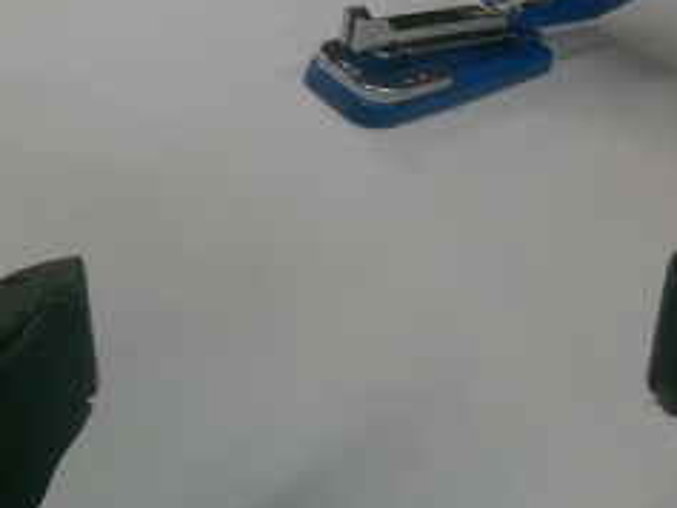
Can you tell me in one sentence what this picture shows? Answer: A blue and silver stapler lies on a plain pale surface, with dark gripper fingers showing at the left and right edges.
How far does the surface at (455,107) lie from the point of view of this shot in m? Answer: 0.297 m
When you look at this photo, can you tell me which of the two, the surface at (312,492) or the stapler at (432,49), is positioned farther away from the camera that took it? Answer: The stapler at (432,49)
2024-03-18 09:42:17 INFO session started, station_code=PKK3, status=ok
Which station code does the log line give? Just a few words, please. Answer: Station code PKK3
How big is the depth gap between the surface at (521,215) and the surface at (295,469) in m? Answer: 0.086 m
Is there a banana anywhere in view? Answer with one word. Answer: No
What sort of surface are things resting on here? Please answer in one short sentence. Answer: It is a plain, smooth, pale grey or white surface.
